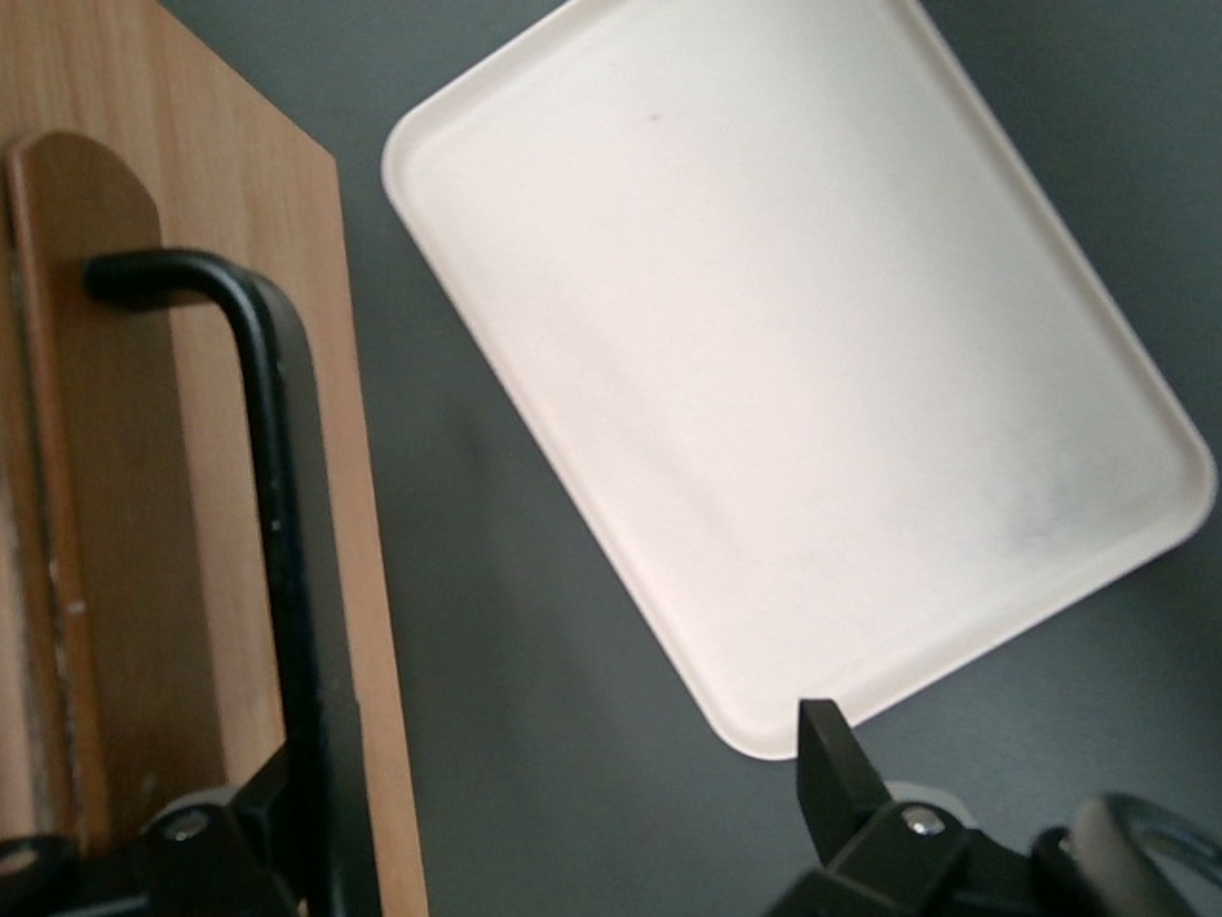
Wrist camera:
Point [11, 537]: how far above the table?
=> 0.286m.
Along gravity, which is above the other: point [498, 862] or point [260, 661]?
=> Point [260, 661].
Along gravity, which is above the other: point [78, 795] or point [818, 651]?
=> Point [78, 795].
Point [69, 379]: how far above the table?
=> 0.276m.
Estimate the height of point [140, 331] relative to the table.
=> 0.255m.
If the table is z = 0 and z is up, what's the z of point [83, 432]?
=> 0.275m.
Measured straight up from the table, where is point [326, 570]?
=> 0.264m.
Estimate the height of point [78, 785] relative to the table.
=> 0.284m.
